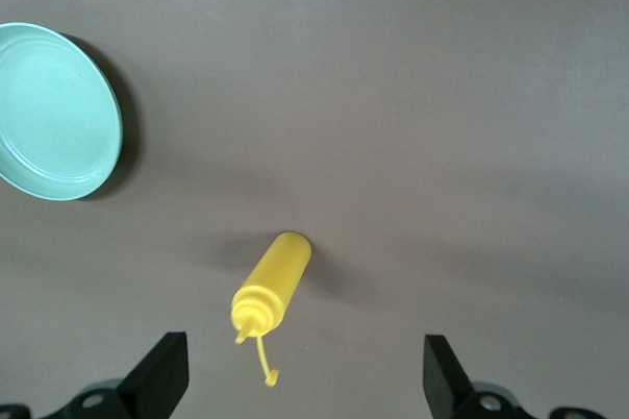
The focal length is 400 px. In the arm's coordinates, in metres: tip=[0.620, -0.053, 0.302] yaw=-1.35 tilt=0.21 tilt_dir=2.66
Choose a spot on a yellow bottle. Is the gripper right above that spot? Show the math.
Yellow bottle: pixel (260, 303)
Going straight down, the gripper lands at: (360, 176)
Offset right in the image ≈ -0.075 m
Offset up in the image ≈ -0.080 m
Image right, in the arm's axes = (cos(yaw), sin(yaw)) = (cos(-1.35), sin(-1.35)) = (0.219, -0.976)
Image up, in the arm's axes = (-sin(yaw), cos(yaw)) = (0.976, 0.219)
Move = offset right × image right + offset up × image up = -0.075 × (0.219, -0.976) + (-0.080) × (0.976, 0.219) = (-0.095, 0.056) m
New position = tip + move = (0.620, -0.053) + (-0.095, 0.056) = (0.525, 0.003) m
Length of the move = √((-0.095)² + 0.056²) = 0.110 m
Lined up (within 0.02 m)? 0.110 ≥ 0.02, so no
